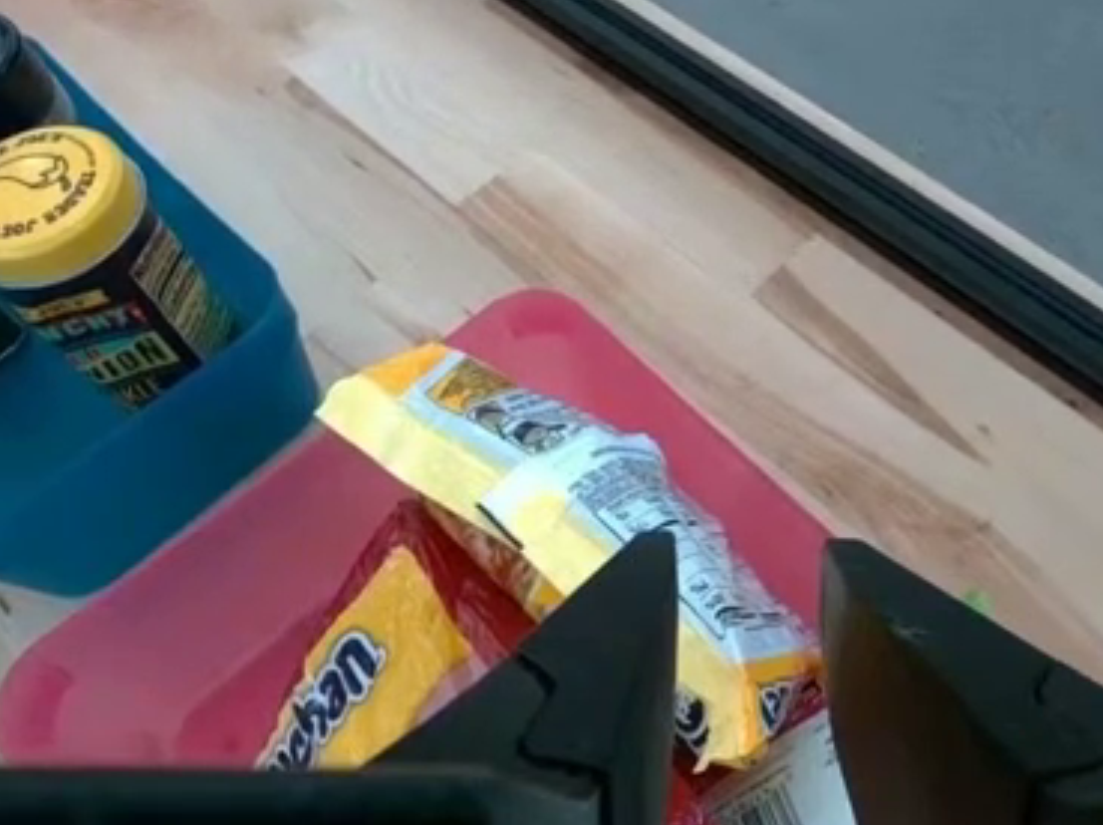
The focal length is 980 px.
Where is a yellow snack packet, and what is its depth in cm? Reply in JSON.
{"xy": [551, 479], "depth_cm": 20.2}
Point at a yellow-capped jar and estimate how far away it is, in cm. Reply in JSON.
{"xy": [58, 231], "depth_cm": 25.1}
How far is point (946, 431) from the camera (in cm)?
34.1
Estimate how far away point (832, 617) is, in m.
0.096
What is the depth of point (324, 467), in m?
0.280
